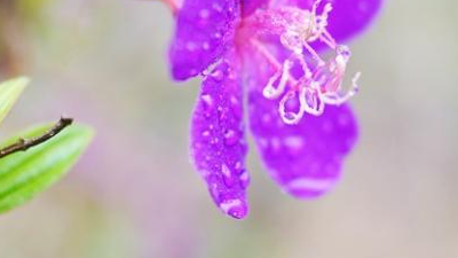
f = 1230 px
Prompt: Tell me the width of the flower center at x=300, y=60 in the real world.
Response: It measures about 1.7 centimetres.

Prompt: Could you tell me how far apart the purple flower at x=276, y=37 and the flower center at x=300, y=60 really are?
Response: Estimated: 0.7 centimetres.

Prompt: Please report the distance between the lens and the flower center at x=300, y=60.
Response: Roughly 18.4 centimetres from the viewpoint.

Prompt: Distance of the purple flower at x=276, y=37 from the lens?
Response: Around 18.9 centimetres.

